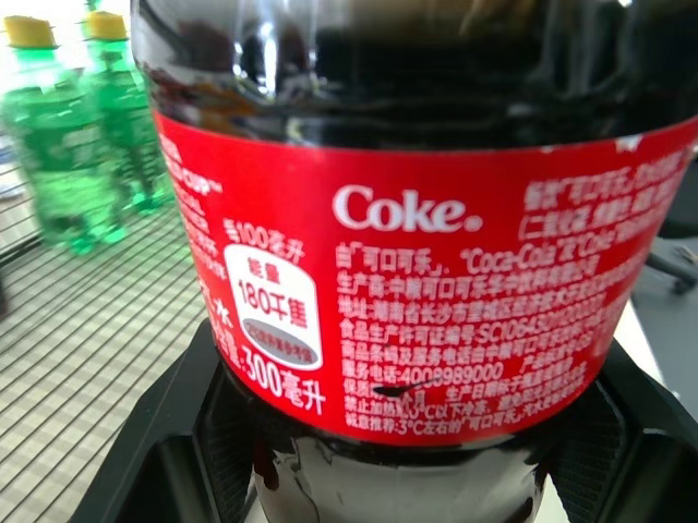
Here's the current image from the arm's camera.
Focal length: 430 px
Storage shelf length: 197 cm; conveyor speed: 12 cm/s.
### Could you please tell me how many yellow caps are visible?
There are two yellow caps visible.

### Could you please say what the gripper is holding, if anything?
The gripper is holding a bottle of dark liquid with a red label.

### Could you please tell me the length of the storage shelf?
The storage shelf is 197 cm long.

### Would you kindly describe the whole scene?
A bottle of dark liquid with a red Coke label fills most of the view, between the black jaws of a gripper. Behind it on the left, two green bottles with yellow caps stand on a light surface with a grid of dark lines. The label carries white Chinese text and a small white energy panel.

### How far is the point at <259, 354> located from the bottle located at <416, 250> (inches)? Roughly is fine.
1 inch.

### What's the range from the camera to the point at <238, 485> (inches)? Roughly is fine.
3 inches.

